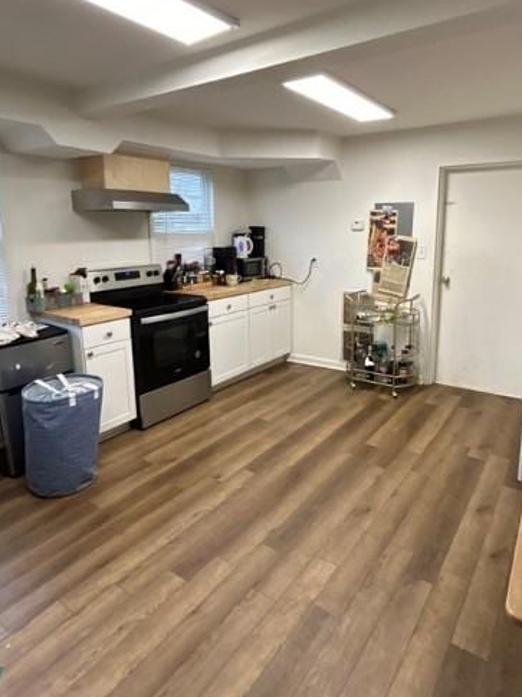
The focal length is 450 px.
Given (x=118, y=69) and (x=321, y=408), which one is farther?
(x=321, y=408)

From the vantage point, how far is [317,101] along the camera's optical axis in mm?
2832

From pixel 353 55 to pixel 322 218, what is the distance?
272cm

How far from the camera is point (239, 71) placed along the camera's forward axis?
200cm

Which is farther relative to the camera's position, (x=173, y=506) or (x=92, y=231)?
(x=92, y=231)

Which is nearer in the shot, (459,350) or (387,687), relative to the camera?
(387,687)

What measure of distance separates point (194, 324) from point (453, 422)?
219 cm

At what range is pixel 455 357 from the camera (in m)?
4.16

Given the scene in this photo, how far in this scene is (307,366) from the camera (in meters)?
4.90

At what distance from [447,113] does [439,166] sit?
58 cm

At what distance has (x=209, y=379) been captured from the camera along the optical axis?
394 centimetres

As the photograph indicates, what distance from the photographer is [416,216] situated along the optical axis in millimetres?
3953

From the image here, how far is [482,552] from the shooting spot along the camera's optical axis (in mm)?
2178

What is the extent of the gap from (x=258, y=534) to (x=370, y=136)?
3541mm

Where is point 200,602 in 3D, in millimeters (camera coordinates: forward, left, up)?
(1956, 242, -1022)

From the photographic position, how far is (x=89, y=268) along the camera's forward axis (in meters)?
3.60

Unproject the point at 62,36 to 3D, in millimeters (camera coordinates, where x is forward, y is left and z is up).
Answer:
(1918, 900, 1422)

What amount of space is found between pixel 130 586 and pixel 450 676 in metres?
1.28

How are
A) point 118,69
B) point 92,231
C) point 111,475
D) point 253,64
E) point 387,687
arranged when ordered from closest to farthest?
1. point 387,687
2. point 253,64
3. point 118,69
4. point 111,475
5. point 92,231

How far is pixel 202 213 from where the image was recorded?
14.8 feet

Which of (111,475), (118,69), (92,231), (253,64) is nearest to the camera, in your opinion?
(253,64)

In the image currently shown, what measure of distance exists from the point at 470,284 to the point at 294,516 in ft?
8.80

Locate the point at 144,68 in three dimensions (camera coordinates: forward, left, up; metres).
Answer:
(2.33, 0.64, 1.55)
